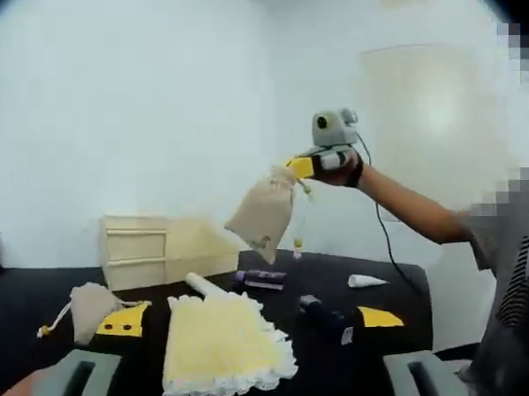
Prompt: Can you tell whether the beige drawstring pouch at x=260, y=220 is broader than 1.7 in?
[a] No
[b] Yes
Response: b

Prompt: what is distance of the beige drawstring pouch at x=260, y=220 to the camera
[a] 2 in
[b] 5 in
[c] 11 in
Response: c

Prompt: please estimate depth for the white tube at x=196, y=281
[a] 15 in
[b] 11 in
Response: a

Prompt: In the real world, how long is the beige drawstring pouch at x=260, y=220?
[a] 4 in
[b] 2 in
[c] 1 in
[d] 7 in
Response: a

